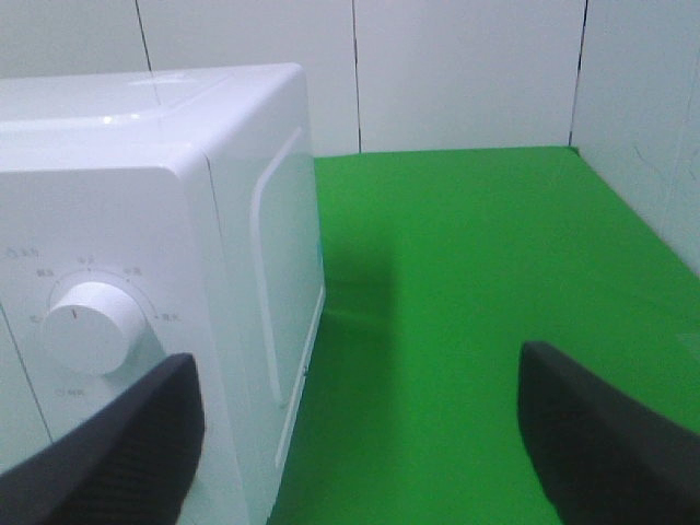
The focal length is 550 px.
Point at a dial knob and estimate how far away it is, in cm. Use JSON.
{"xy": [93, 327], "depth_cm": 22.4}
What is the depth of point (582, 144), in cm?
83.3
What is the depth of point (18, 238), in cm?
23.0
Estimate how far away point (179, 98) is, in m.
0.31
